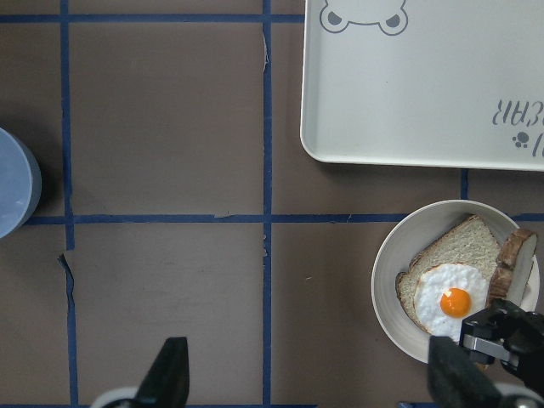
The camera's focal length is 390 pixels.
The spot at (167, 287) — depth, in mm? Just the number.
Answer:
481
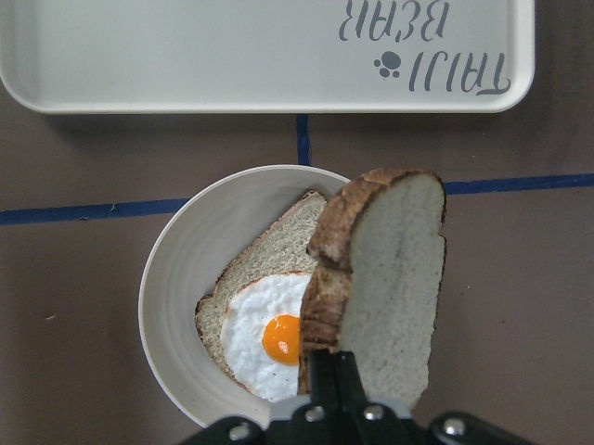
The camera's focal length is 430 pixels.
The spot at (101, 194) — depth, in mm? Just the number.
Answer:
306
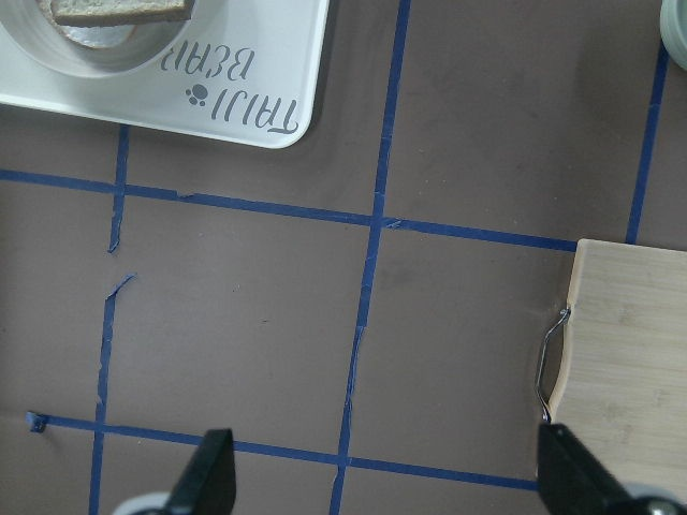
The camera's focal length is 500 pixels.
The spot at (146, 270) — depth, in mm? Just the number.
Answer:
475
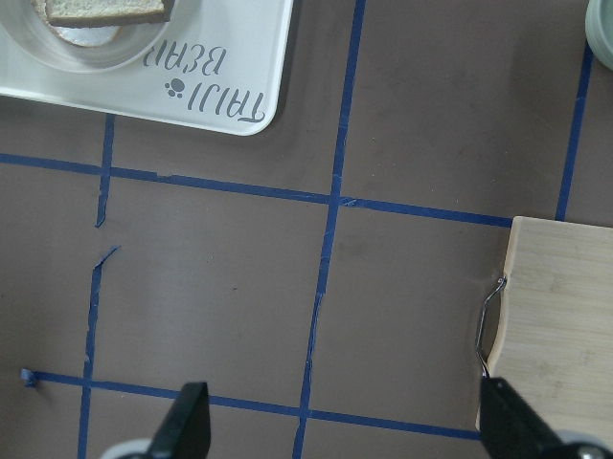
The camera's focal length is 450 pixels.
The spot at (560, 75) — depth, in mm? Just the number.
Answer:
449
